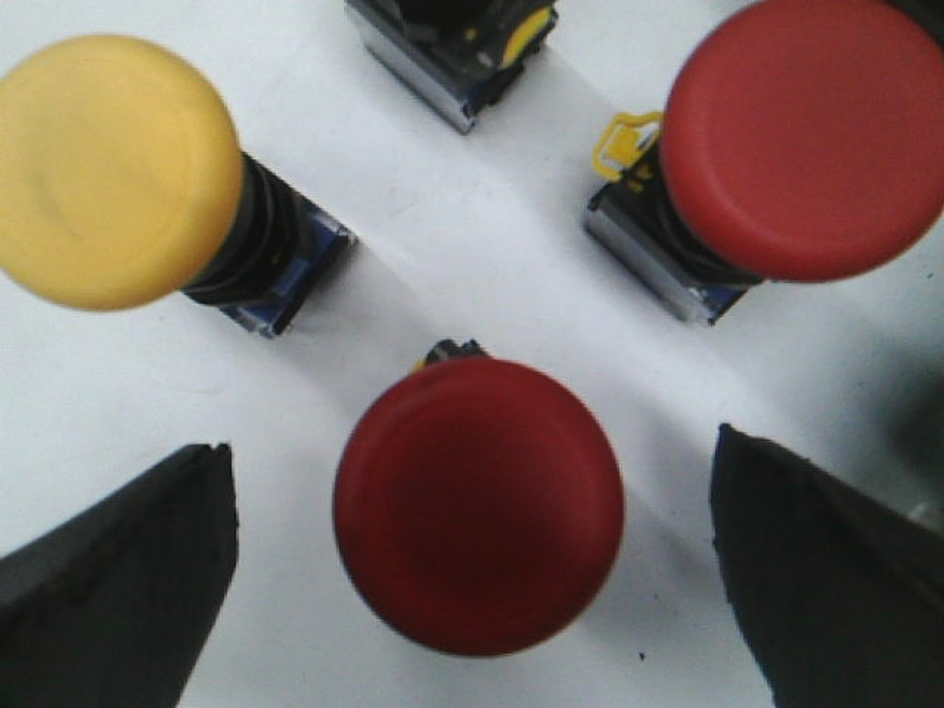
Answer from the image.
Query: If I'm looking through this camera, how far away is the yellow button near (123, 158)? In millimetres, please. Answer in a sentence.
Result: The yellow button near (123, 158) is at a depth of 96 mm.
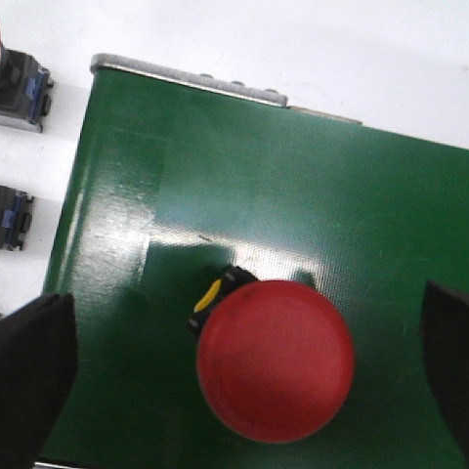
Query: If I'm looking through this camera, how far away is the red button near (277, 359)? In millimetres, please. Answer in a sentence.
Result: The red button near (277, 359) is at a depth of 124 mm.
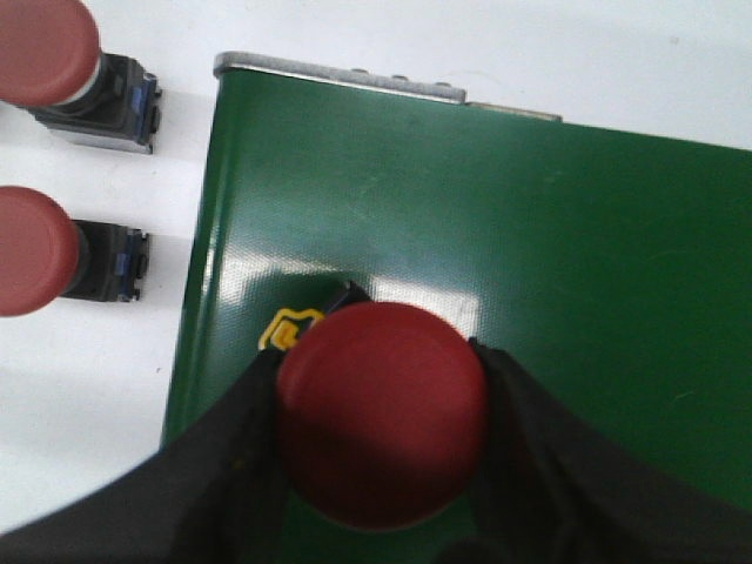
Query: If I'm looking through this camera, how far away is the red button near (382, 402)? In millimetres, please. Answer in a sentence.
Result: The red button near (382, 402) is at a depth of 104 mm.
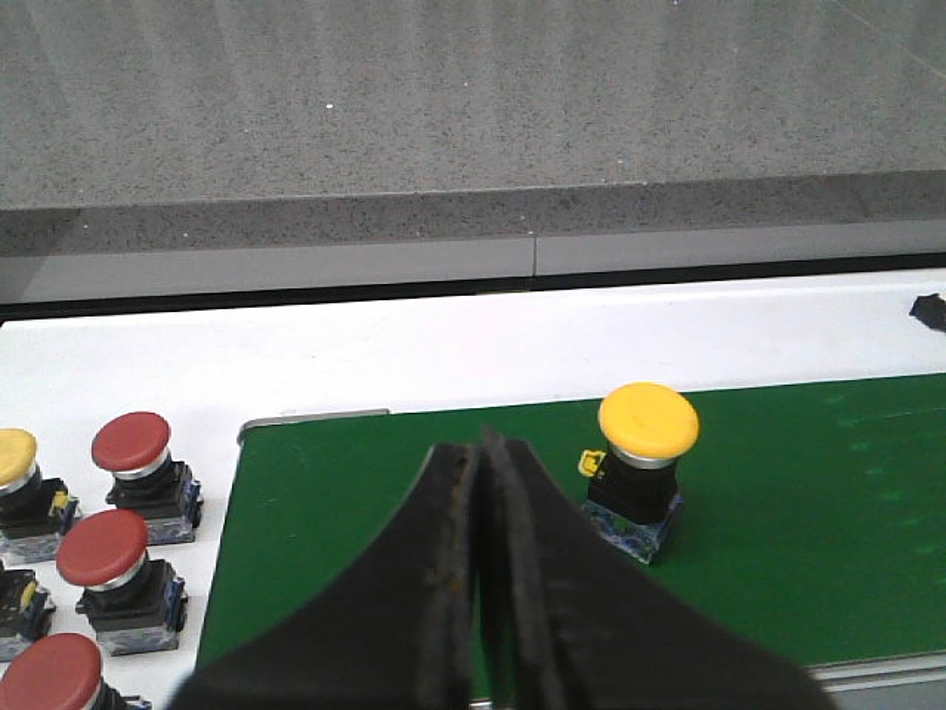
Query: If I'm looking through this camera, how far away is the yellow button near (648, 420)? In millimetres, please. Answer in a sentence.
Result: The yellow button near (648, 420) is at a depth of 289 mm.
